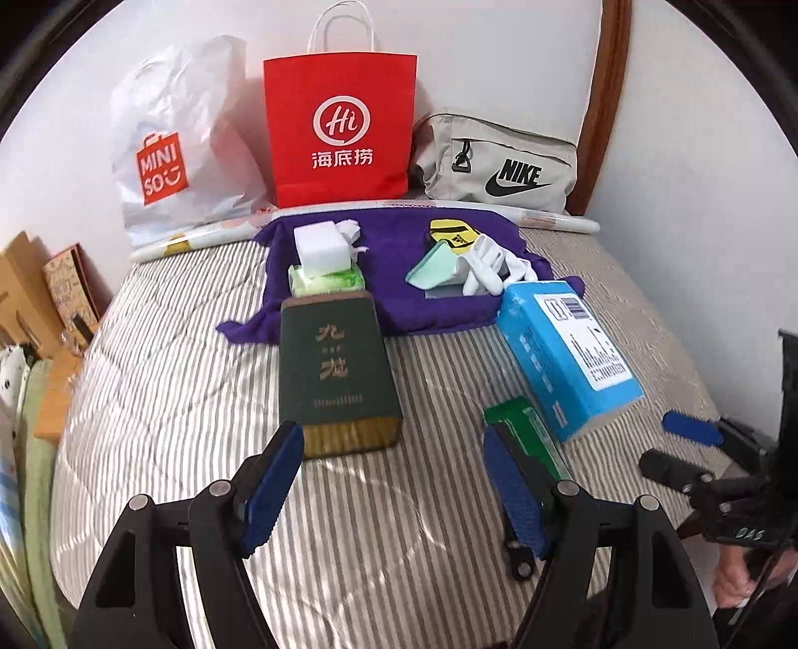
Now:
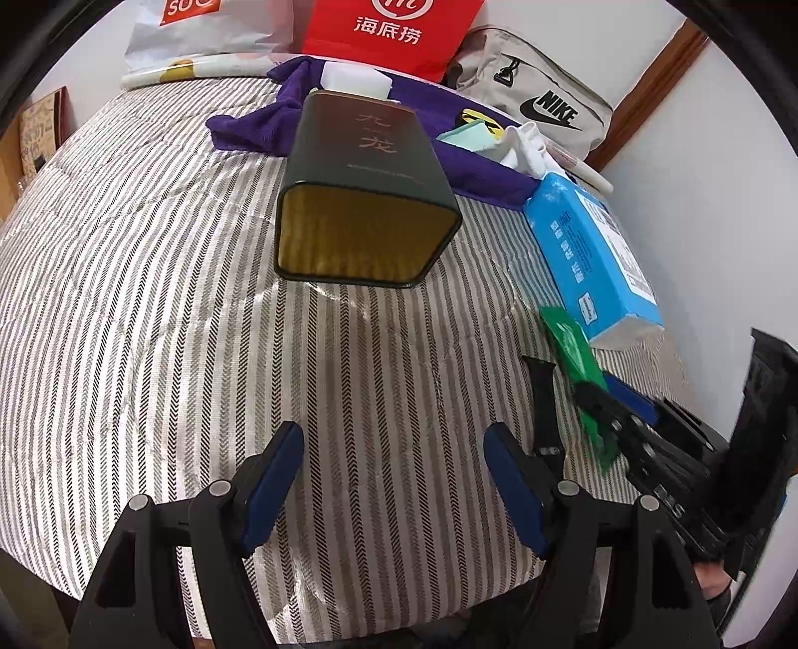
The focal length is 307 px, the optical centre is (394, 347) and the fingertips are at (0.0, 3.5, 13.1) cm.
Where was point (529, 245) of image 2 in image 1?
[503, 359]
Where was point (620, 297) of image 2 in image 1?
[582, 405]
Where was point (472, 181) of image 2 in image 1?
[439, 322]
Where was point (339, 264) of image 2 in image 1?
[339, 444]
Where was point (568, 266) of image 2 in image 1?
[539, 376]
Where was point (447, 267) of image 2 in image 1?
[421, 417]
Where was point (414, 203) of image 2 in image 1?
[363, 420]
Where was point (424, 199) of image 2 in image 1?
[373, 415]
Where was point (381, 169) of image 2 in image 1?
[337, 399]
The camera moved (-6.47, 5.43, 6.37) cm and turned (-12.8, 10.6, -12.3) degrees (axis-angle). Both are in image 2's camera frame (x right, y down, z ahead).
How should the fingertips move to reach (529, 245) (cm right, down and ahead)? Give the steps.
Match in image 1: (503, 359)
Lens distortion: too large to triangulate
Estimated depth: about 24.9 cm
Right of the camera: about 12.3 cm
Down from the camera: about -9.2 cm
From the fingertips = (right, down, depth) - fingertips = (12.3, -9.2, 24.9) - (0.0, 3.5, 13.1) = (12.3, -12.7, 11.8) cm
Is that point where the fingertips would close? no
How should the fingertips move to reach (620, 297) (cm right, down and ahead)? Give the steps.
Match in image 1: (582, 405)
Lens distortion: too large to triangulate
Estimated depth: about 17.1 cm
Right of the camera: about 15.9 cm
Down from the camera: about -3.5 cm
From the fingertips = (right, down, depth) - fingertips = (15.9, -3.5, 17.1) - (0.0, 3.5, 13.1) = (15.9, -7.0, 4.0) cm
Is that point where the fingertips would close? no
